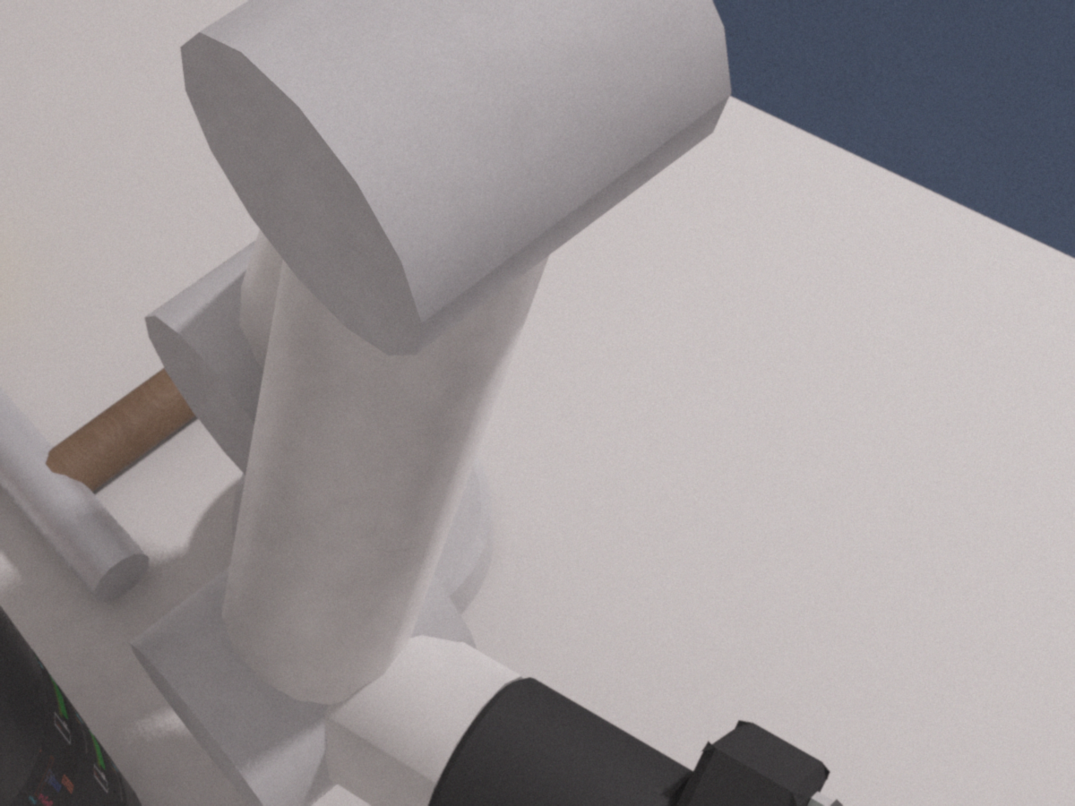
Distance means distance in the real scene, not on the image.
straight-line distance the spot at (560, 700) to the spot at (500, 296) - 20.5 cm
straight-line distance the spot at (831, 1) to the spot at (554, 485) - 132.0 cm
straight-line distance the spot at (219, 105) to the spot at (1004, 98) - 163.0 cm
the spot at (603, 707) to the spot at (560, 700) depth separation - 14.2 cm
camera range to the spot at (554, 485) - 76.0 cm
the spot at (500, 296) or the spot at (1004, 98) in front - the spot at (500, 296)
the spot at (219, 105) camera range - 37.3 cm
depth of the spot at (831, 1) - 195.0 cm
